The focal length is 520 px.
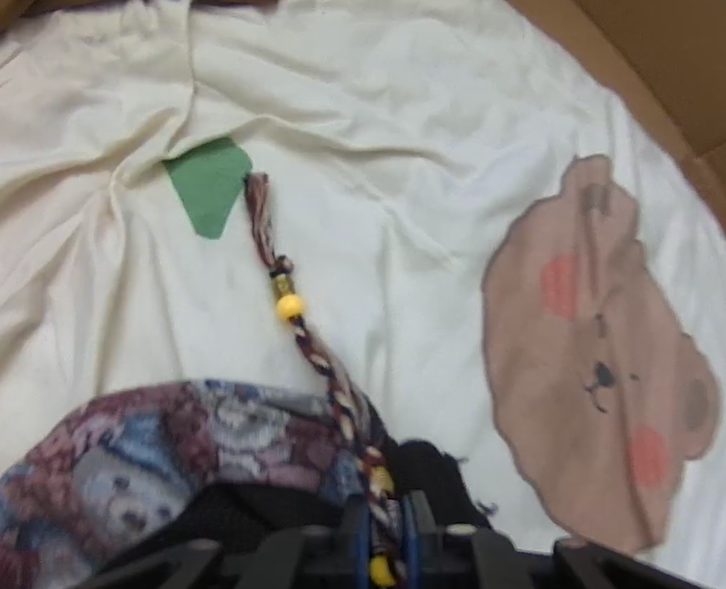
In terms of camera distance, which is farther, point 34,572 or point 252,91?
point 252,91

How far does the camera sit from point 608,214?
0.29 metres

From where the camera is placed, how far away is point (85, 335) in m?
0.18

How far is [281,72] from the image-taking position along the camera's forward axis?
0.24 m

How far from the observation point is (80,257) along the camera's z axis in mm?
186

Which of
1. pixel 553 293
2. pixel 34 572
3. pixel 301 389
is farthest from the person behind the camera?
pixel 553 293

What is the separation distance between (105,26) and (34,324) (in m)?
0.15

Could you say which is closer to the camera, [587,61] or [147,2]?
[147,2]

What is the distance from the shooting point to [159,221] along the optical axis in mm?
205

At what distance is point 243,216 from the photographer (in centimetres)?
21.8

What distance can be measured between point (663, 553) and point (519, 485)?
0.12m

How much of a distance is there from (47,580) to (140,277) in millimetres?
120

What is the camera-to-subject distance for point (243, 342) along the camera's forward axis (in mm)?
201

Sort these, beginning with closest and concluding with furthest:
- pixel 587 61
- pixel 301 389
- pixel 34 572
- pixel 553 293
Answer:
pixel 34 572
pixel 301 389
pixel 553 293
pixel 587 61

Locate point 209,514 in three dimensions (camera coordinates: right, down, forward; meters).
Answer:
(-0.047, 0.065, 0.140)

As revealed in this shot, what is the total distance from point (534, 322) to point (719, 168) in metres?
0.32

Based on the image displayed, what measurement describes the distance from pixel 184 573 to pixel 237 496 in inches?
2.95

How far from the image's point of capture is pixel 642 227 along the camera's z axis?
0.31 m

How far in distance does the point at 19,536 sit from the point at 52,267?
0.10 m

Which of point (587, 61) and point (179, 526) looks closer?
point (179, 526)

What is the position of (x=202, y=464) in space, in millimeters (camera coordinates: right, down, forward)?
(-50, 51, 146)

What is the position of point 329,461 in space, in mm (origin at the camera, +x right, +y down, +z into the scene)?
(-11, 54, 161)

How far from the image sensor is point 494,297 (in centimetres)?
24.6
